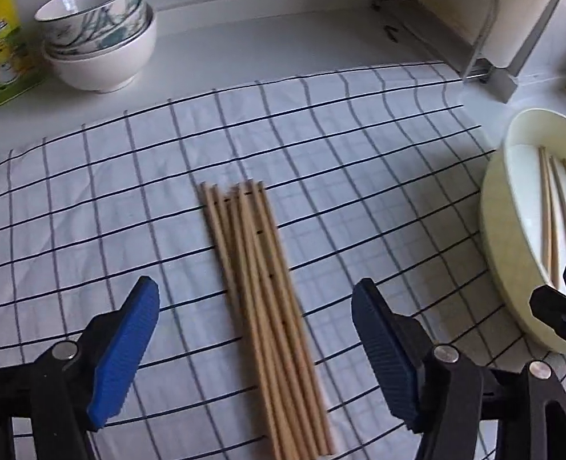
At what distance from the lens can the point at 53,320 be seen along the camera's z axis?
9.27 inches

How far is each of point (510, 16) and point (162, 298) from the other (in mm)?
482

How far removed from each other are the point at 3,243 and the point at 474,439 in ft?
1.183

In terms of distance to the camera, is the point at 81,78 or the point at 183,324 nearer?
the point at 183,324

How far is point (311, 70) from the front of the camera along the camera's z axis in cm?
40.3

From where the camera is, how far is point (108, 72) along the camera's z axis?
299 millimetres

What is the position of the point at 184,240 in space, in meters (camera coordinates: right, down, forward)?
(-0.081, 0.010, 0.282)

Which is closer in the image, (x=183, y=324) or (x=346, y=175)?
(x=183, y=324)

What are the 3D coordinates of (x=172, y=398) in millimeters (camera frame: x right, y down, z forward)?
(-77, 125, 226)

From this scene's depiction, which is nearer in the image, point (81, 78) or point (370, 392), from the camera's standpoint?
point (370, 392)

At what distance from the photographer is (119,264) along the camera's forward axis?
0.868 ft

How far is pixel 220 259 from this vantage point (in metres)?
0.276

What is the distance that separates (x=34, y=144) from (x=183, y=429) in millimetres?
303

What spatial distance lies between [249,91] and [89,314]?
25.9 cm

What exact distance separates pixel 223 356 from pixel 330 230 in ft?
0.455

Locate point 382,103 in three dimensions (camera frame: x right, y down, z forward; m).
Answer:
(0.118, -0.143, 0.376)

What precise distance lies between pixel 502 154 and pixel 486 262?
0.344 ft

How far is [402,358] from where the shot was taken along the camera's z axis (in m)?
0.083

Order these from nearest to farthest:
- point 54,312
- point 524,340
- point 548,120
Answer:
1. point 54,312
2. point 524,340
3. point 548,120

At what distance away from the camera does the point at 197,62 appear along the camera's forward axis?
387 mm

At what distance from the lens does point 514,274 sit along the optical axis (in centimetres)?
25.1

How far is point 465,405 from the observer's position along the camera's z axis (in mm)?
62

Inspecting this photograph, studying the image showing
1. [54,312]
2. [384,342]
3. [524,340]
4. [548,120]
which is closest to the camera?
[384,342]
